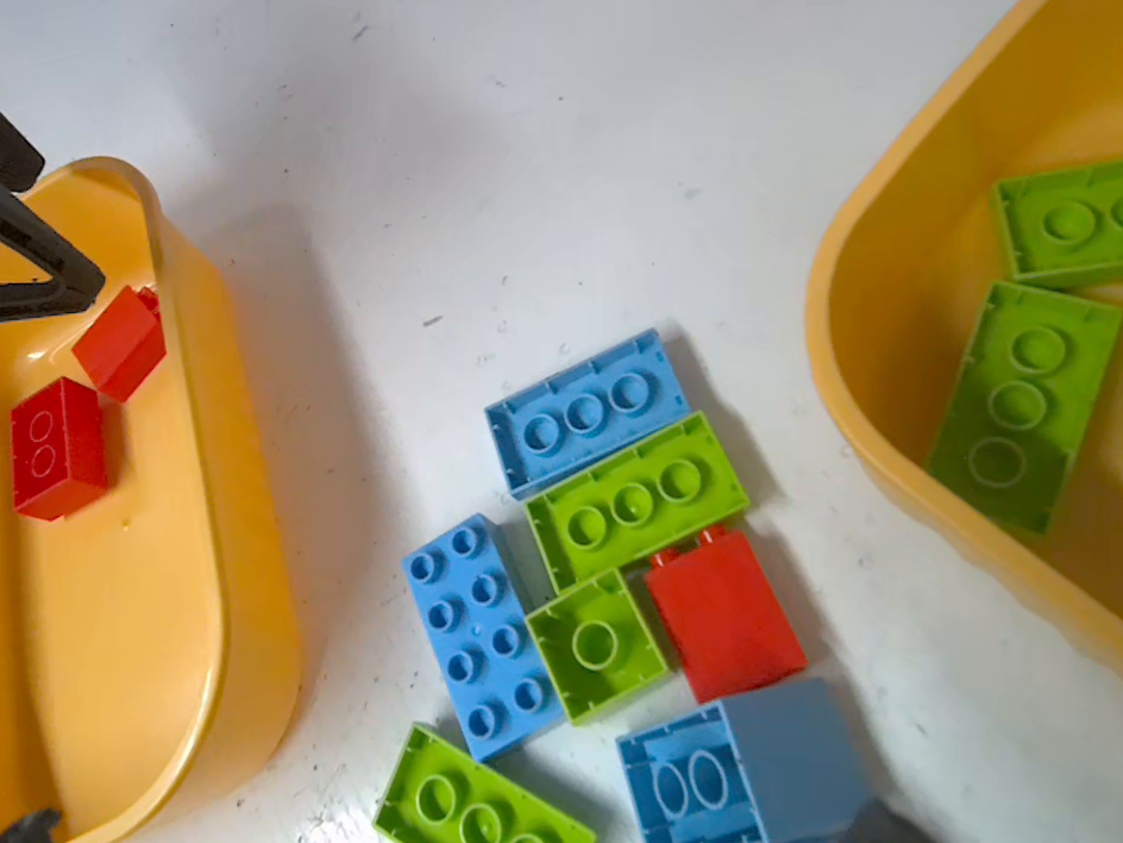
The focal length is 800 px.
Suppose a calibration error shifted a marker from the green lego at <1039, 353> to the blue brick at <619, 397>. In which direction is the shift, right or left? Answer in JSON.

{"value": "left"}

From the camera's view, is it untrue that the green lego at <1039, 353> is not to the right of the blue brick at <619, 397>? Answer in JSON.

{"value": "yes"}

